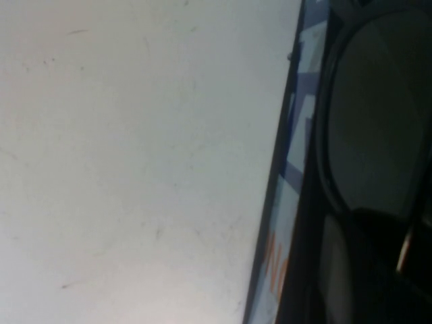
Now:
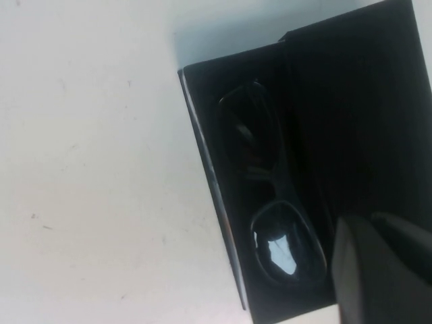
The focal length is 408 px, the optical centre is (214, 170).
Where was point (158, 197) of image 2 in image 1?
[177, 164]
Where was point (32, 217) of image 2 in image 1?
out of view
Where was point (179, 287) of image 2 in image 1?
[153, 305]
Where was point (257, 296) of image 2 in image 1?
out of view
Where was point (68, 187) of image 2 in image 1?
[43, 92]
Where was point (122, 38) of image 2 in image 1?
out of view
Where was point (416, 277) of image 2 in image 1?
on the gripper
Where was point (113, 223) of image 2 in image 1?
[92, 175]
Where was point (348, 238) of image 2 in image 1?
on the gripper
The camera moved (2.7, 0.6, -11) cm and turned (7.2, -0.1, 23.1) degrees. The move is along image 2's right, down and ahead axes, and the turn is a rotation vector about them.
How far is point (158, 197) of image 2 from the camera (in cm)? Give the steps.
Same point in image 1: (177, 164)
Lens distortion: small
With the camera's turn undone = (177, 164) rotated by (-7.2, 0.1, -23.1) degrees = (188, 229)
Disparity in y = 229 − 197 = 32 px
Pixels from centre = 229 − 170 = 59 px
Depth = (focal length × move down − pixels from centre × move ahead) / disparity = (408 × 0.6 − 59 × (-11)) / 32 = (244.8 − (-649)) / 32 = 893.8 / 32 = 27.9 cm
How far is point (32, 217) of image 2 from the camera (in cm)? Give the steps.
Same point in image 1: out of view, so can't triangulate
Depth ≈ 27.2 cm
